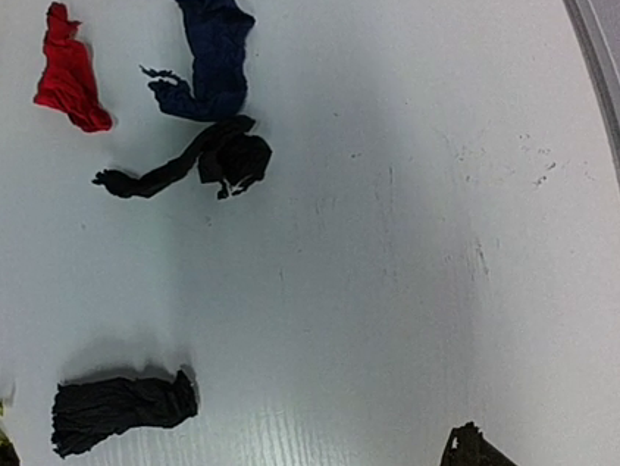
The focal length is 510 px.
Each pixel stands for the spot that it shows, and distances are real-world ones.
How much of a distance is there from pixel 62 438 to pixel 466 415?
8.22 inches

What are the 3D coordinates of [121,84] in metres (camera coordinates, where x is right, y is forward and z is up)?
(-0.106, 0.265, 0.085)

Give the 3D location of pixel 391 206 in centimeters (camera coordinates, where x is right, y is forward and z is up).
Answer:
(4.1, 25.2, 1.3)

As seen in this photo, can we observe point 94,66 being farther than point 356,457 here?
Yes

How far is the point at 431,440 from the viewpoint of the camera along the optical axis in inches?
9.28

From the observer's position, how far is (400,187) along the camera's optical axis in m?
0.253

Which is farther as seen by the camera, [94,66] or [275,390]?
[94,66]

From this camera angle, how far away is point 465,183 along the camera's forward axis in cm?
25.3

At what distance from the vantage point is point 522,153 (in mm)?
254

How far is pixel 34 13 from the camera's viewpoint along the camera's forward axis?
0.904 ft

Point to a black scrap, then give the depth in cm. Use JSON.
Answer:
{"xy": [122, 409], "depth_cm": 22.7}

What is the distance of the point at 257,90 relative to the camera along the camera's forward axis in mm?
262

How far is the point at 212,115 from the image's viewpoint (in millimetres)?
253

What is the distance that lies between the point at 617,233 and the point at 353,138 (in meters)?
0.157

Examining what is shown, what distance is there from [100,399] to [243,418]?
7.2cm

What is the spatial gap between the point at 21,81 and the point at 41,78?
1.04 inches

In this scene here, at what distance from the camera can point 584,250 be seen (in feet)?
0.807
